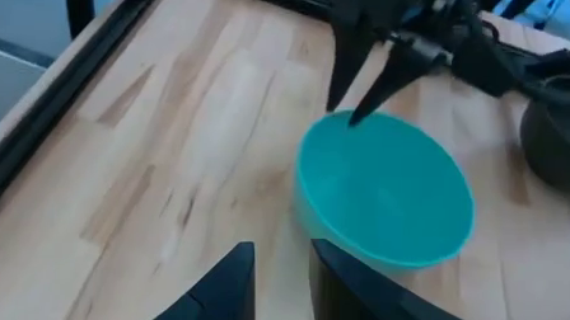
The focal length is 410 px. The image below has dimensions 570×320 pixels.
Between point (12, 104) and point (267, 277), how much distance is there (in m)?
1.43

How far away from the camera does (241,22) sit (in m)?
0.55

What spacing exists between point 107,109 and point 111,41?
0.10 meters

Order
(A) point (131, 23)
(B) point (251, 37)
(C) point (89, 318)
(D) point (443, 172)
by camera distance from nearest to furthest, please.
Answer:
(C) point (89, 318), (D) point (443, 172), (A) point (131, 23), (B) point (251, 37)

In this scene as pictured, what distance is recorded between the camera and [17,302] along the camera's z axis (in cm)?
26.9

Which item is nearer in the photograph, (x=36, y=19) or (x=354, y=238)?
(x=354, y=238)

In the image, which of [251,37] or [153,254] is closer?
[153,254]

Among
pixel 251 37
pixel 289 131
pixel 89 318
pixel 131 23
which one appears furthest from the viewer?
pixel 251 37

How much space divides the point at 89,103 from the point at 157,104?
0.07 meters

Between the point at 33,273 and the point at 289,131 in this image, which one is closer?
the point at 33,273

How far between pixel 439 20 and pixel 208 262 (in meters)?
0.25

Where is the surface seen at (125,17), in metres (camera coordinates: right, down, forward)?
(-0.187, -0.167, 0.473)

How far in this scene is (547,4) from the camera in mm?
2916

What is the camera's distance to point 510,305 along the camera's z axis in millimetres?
394

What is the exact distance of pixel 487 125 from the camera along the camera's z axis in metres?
0.56

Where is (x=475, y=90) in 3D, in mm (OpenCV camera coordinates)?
(256, -93, 594)

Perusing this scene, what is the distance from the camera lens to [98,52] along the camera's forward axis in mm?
431

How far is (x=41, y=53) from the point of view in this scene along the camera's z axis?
5.078 ft

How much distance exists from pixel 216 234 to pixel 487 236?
0.28 meters

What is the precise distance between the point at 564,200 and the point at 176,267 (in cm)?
45.2

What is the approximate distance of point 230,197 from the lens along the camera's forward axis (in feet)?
1.24

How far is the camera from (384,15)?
0.27m

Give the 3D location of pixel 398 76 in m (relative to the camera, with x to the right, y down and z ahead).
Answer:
(0.085, -0.062, 0.327)
